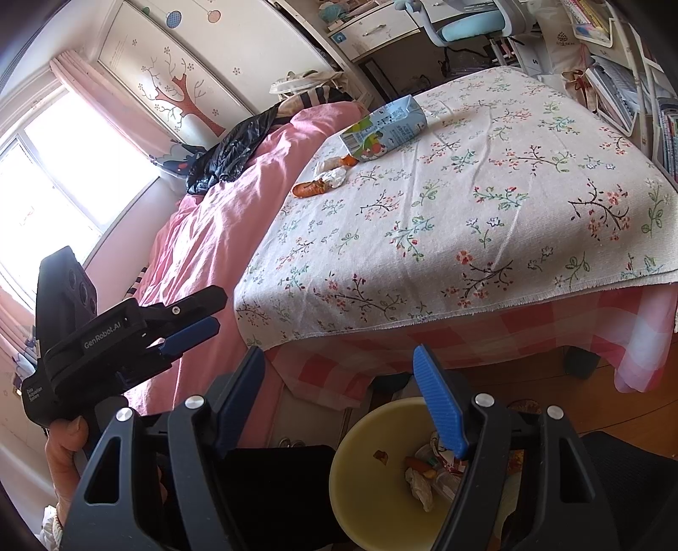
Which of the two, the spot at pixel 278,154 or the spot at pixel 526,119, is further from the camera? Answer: The spot at pixel 278,154
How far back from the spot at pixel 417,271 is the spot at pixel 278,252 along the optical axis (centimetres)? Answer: 14.8 cm
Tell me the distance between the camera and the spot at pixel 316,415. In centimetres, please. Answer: 43.6 cm
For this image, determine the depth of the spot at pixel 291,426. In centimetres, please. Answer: 38.8 cm
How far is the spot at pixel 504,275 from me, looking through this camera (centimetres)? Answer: 15.9 cm
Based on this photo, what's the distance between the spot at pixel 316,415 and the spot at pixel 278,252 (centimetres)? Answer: 30.1 cm
